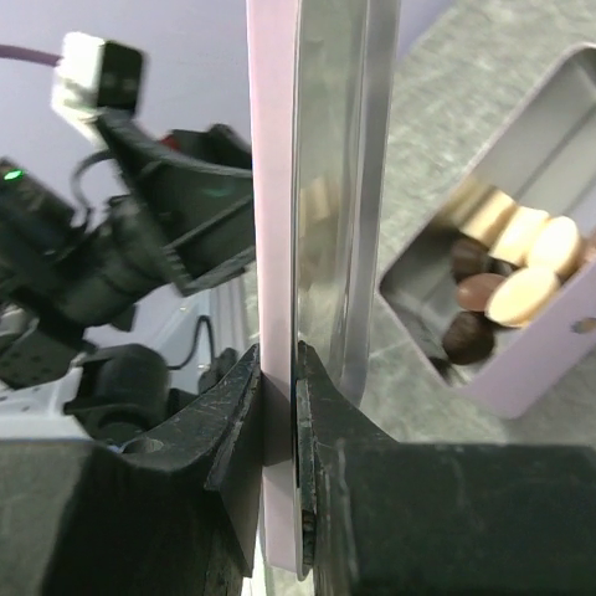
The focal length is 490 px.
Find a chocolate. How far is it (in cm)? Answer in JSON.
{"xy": [468, 340], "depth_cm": 29.1}
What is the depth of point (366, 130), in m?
0.145
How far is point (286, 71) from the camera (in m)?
0.086
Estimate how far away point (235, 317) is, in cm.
60.3
